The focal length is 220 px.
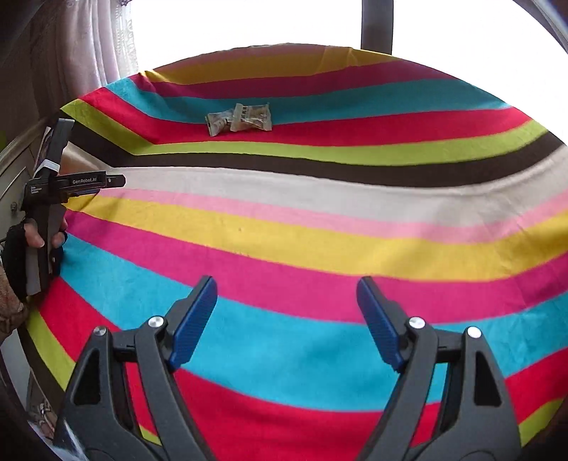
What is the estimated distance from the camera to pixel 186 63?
0.35 m

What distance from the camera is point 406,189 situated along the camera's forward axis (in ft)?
0.77

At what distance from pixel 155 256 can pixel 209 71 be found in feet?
1.29

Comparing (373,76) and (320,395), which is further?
(373,76)

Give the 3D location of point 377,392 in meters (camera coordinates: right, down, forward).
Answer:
(0.060, 0.111, 0.101)

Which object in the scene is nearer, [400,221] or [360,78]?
[400,221]

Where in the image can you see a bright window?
(284, 21)

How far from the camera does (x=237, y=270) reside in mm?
173

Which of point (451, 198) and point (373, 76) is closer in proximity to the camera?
point (451, 198)

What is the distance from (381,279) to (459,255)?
0.313 feet

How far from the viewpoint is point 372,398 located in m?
0.10

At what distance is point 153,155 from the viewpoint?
0.35 m

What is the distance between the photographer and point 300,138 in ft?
1.13

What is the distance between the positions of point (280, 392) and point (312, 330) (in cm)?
5.1

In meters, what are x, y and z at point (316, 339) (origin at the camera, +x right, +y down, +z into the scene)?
(0.021, 0.080, 0.133)

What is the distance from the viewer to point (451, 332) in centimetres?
6.1

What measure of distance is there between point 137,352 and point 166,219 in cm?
18.9

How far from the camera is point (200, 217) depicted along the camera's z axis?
221 millimetres
